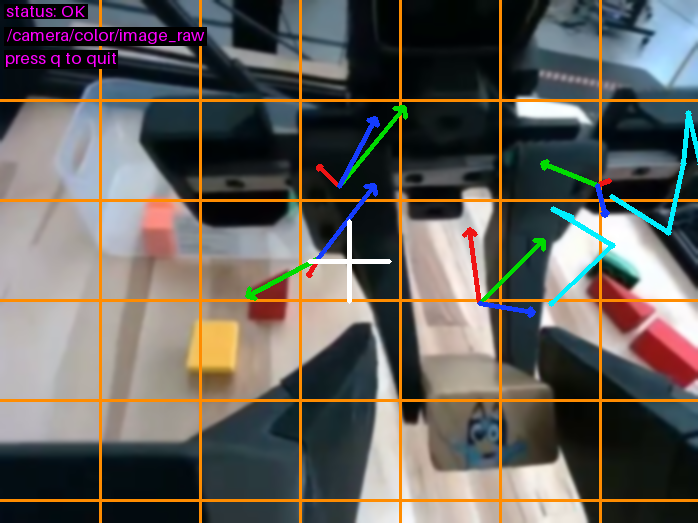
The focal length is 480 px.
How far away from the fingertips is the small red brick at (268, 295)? 291 mm
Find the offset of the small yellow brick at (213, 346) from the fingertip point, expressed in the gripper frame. 151 mm left / 112 mm down / 188 mm forward
